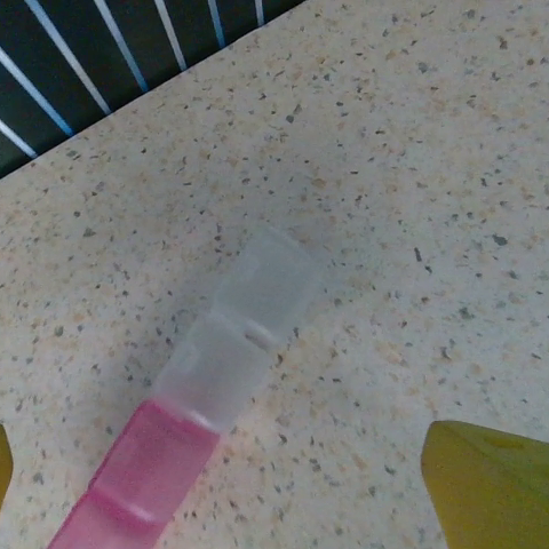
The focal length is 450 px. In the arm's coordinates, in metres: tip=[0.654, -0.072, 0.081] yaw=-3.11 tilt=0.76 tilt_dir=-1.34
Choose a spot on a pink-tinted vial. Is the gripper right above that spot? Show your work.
Pink-tinted vial: at (184, 422)
Spot straight below the gripper: (247, 431)
Error right in the image: about -0.013 m
Error up in the image: about 0.004 m
Image right, in the arm's axes = (cos(yaw), sin(yaw)) = (cos(-3.11), sin(-3.11)) = (-1.000, -0.032)
Image up, in the arm's axes = (-sin(yaw), cos(yaw)) = (0.032, -1.000)
Move = error right * image right + error up * image up = -0.013 * (-1.000, -0.032) + 0.004 * (0.032, -1.000) = (0.013, -0.004) m
Goal = tip + move = (0.654, -0.072) + (0.013, -0.004) = (0.667, -0.076) m
Distance to move = sqrt(0.013^2 + (-0.004)^2) = 0.014 m
Lined up (within 0.02 m)? 0.014 < 0.02, so yes
